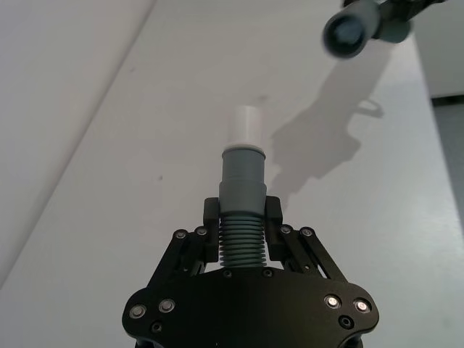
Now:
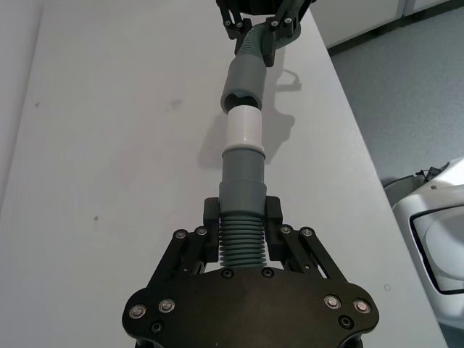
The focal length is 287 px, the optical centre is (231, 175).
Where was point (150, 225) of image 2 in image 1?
hidden
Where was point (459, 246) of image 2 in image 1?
out of view
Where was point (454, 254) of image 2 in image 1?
out of view
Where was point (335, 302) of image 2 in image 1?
on the gripper
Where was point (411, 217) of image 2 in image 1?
out of view
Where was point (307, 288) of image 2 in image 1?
on the gripper
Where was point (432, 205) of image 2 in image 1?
out of view
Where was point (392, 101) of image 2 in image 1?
out of view
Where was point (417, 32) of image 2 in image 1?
out of view
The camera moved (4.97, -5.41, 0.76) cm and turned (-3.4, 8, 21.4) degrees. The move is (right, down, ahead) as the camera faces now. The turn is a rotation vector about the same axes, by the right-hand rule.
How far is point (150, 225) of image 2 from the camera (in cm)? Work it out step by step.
Match in image 1: hidden, so can't triangulate
Depth ~ 30.6 cm
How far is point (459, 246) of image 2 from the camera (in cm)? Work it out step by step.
Match in image 1: out of view, so can't triangulate
Depth ~ 48.4 cm
